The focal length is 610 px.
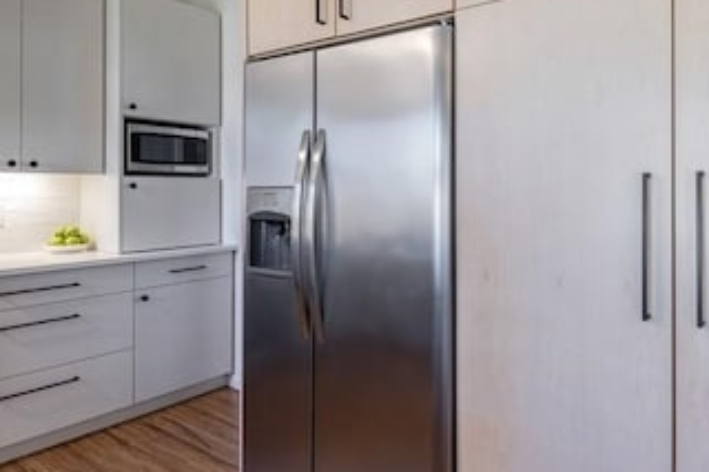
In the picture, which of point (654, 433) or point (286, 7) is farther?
point (286, 7)

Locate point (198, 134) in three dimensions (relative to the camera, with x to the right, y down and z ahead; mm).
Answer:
(-934, -641, 3858)

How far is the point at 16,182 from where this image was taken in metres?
3.68

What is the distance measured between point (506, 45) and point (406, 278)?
719 millimetres

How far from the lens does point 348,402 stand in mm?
2006

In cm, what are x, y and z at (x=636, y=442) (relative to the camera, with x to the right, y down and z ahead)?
(67, 48, 140)

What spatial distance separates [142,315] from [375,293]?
2.10 metres

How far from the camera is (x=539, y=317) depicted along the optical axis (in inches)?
61.7

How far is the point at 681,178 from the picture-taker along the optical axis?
4.17 ft

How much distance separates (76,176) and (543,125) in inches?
124

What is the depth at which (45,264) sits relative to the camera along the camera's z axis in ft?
10.4

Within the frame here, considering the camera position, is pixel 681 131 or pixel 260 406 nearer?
pixel 681 131

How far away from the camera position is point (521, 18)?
152cm

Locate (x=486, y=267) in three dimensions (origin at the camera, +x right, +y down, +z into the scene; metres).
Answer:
(0.37, 0.08, 1.67)

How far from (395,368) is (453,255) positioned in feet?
1.31

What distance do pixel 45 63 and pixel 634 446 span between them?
3.31m

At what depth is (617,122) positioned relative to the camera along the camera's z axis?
53.7 inches

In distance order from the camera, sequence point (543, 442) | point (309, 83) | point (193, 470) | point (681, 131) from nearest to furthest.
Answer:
point (681, 131)
point (543, 442)
point (309, 83)
point (193, 470)

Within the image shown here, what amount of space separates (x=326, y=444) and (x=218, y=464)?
1.15 meters

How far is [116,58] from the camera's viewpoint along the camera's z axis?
3.47 m

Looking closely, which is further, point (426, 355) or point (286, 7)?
point (286, 7)

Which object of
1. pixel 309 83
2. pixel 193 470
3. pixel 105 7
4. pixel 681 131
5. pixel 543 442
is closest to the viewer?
pixel 681 131

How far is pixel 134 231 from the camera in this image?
3568 mm
